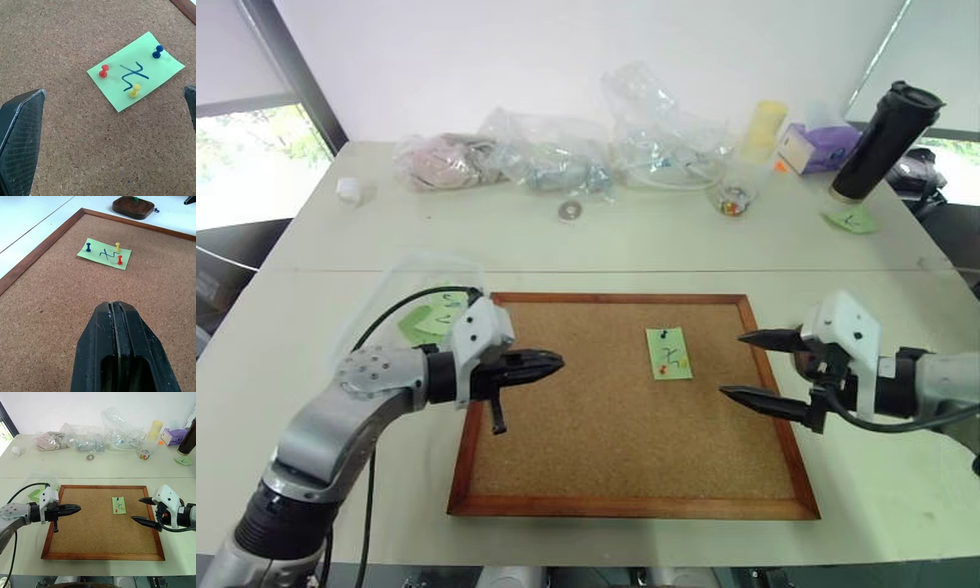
depth of the note at (137,70): 20.8cm
the spot at pixel (171,57) distance from viewpoint: 21.4cm
the spot at pixel (126,3) distance from lens: 24.2cm
front-most of the spot at pixel (177,80), the spot at pixel (24,98): the spot at pixel (24,98)
extra depth of the spot at pixel (87,43) over the spot at pixel (163,147): 3.9cm
estimated 3D distance, the spot at pixel (126,3) to the note at (137,70): 8.6cm
